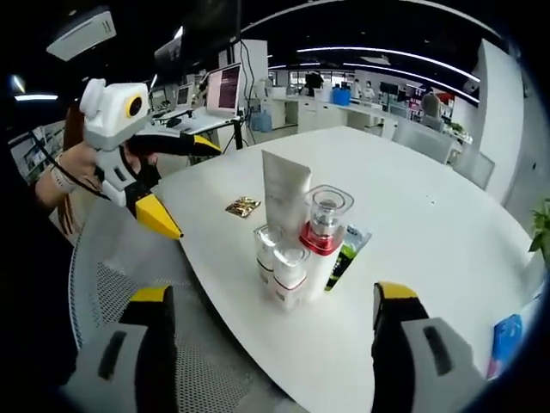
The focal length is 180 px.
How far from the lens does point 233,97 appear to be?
2.038ft

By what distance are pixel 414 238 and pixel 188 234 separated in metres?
0.47

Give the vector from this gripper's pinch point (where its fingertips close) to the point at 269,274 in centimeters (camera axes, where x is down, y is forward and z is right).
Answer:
(1.9, 6.1, -1.5)

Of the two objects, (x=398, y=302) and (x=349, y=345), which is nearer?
(x=398, y=302)

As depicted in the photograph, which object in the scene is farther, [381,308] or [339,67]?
[339,67]

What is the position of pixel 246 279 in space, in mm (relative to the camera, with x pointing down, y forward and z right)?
(111, 259, -41)

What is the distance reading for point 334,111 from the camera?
2.36 meters

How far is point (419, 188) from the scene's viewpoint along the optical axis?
45.3cm

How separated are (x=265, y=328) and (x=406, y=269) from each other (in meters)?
0.25

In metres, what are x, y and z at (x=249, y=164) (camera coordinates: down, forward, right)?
(-0.136, 0.583, -0.078)

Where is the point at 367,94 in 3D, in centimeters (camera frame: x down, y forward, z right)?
(-330.1, 406.4, 277.7)

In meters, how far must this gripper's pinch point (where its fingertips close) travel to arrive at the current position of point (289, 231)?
0.06

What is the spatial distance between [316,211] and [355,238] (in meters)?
0.21

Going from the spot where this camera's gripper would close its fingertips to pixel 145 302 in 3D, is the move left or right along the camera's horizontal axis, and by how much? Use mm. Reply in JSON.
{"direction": "left", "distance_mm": 79}

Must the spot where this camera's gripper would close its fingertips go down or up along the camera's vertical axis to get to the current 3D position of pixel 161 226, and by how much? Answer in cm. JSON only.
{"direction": "up", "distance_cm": 4.0}

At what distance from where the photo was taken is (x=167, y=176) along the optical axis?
55.9 cm

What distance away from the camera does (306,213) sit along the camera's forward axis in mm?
159

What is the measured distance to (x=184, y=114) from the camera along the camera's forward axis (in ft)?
3.92

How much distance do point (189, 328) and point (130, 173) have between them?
212 millimetres

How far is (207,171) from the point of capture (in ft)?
1.85

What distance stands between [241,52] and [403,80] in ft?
14.82

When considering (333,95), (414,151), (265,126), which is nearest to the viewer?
(414,151)

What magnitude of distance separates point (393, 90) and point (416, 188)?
5.20m

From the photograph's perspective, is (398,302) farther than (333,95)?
No

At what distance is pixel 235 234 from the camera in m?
0.34

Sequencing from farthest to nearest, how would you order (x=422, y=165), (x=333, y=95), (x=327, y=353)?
(x=333, y=95) → (x=422, y=165) → (x=327, y=353)

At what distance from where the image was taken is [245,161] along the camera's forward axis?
23.95 inches
